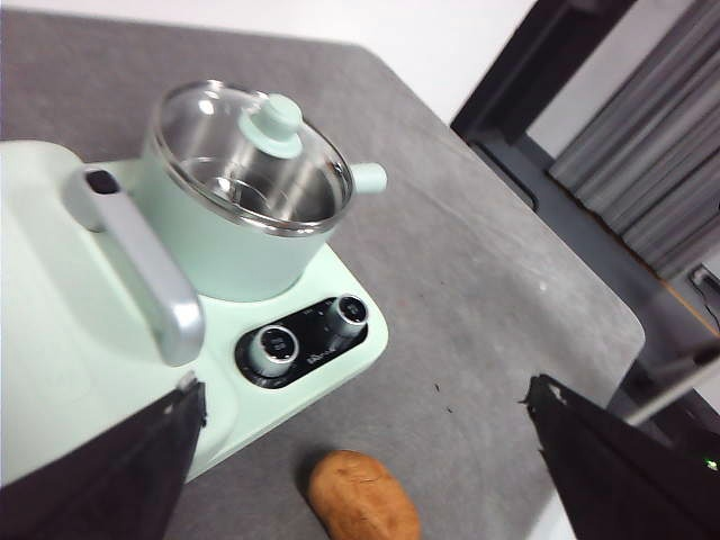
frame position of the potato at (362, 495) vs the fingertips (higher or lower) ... lower
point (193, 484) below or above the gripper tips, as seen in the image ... below
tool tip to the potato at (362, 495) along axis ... 18.6 centimeters
